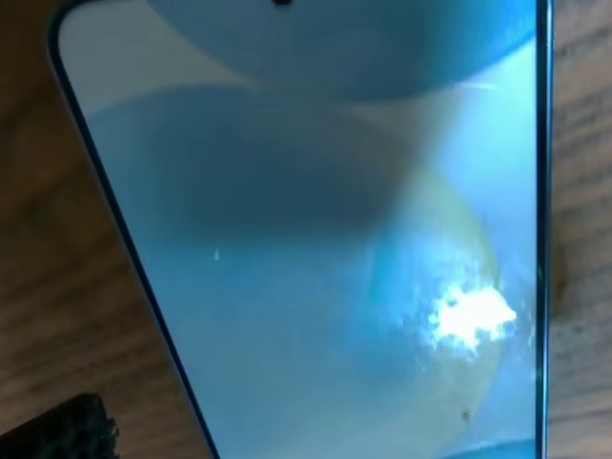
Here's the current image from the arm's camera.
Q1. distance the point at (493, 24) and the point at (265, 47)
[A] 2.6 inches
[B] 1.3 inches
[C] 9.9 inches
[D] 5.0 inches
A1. B

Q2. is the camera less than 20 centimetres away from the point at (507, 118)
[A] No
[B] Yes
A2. B

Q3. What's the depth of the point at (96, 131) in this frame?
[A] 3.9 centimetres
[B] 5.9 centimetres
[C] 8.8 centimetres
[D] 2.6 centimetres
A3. C

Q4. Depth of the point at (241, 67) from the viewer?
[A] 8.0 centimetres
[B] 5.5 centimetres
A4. A

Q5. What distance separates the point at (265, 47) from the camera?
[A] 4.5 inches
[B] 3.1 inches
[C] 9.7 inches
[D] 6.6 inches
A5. B

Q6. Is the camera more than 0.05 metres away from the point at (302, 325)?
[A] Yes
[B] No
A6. A

